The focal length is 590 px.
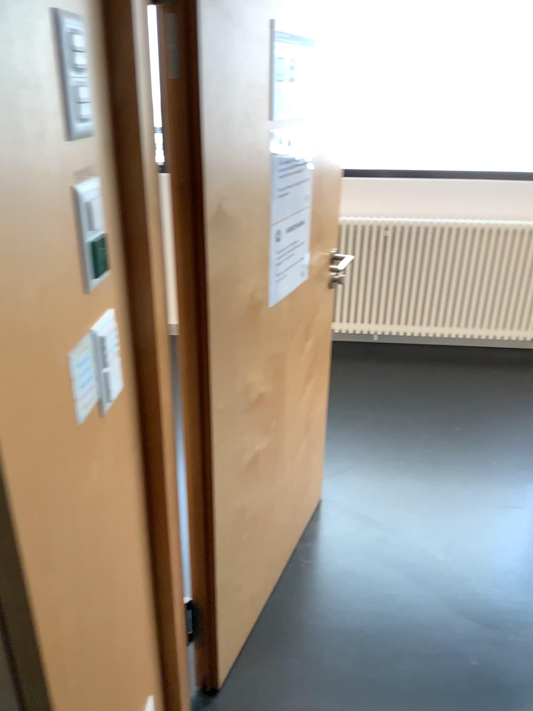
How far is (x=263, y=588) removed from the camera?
76.0 inches

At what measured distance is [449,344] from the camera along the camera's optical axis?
381cm

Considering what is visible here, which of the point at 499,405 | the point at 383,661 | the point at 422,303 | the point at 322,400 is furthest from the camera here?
the point at 422,303

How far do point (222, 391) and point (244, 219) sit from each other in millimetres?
398

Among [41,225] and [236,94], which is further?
[236,94]

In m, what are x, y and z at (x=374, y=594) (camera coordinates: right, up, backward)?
(0.37, -0.83, -1.99)

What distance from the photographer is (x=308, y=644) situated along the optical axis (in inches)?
71.2

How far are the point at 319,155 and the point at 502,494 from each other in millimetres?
1647

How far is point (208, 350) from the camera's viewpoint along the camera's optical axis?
127 centimetres

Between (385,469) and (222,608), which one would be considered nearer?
(222,608)

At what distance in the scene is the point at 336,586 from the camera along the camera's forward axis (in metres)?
2.02

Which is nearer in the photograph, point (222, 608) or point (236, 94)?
point (236, 94)

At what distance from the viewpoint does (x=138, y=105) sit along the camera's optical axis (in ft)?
3.10

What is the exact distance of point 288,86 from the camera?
1406 mm

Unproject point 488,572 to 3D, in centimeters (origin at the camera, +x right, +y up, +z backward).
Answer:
(79, -79, -209)

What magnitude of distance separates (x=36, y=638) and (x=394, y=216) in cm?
322

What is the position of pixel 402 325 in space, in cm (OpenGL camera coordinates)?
(88, 15, -380)

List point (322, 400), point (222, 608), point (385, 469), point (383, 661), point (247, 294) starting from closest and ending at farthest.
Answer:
1. point (247, 294)
2. point (222, 608)
3. point (383, 661)
4. point (322, 400)
5. point (385, 469)

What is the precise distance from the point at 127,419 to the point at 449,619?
4.59 ft

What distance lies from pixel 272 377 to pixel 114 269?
0.78 metres

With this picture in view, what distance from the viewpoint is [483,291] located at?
365 centimetres

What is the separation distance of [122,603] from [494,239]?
3.15m

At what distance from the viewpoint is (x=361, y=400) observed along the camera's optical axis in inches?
126
